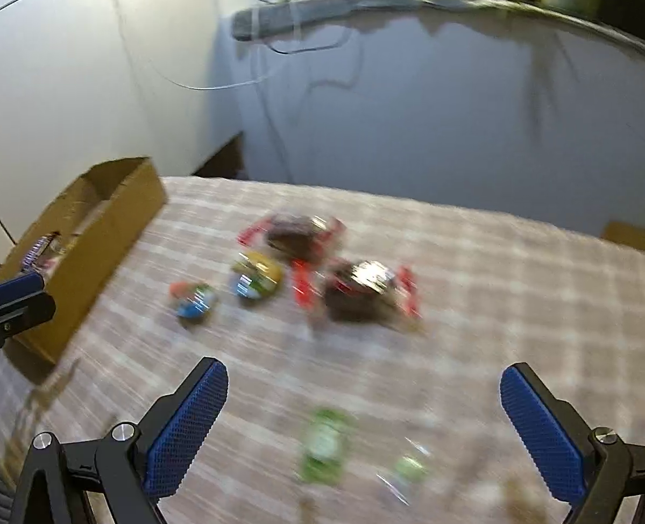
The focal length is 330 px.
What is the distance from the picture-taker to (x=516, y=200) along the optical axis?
2.180ft

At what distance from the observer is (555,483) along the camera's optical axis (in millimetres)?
54

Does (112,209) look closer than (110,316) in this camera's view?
No

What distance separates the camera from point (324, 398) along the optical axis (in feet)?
0.64

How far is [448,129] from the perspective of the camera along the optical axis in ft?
2.05

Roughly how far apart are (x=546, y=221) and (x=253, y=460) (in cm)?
78.7

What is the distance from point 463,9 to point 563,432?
651 millimetres

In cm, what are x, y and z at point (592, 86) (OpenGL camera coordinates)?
(49.9, 34.6, -40.7)

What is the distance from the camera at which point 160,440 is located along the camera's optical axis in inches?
2.56

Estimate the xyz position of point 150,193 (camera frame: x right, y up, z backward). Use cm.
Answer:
(-20.7, 8.1, -35.2)

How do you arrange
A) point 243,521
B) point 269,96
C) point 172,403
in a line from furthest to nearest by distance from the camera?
point 269,96 > point 243,521 > point 172,403

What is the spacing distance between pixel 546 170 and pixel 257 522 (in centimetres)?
76.3

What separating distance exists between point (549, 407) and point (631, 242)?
79.9cm

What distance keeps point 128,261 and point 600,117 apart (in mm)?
818

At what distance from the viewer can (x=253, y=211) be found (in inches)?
13.34

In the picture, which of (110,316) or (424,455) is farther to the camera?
(110,316)

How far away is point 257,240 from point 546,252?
10.38 inches

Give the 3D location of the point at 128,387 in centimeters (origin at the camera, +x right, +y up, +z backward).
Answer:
(-15.6, -9.6, -21.5)

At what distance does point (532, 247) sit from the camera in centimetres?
24.8

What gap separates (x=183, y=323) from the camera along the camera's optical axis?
25.3 cm

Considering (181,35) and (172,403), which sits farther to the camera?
(181,35)

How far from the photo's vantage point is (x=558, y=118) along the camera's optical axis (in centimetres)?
49.0

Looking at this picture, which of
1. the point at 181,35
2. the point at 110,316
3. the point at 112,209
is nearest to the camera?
the point at 110,316
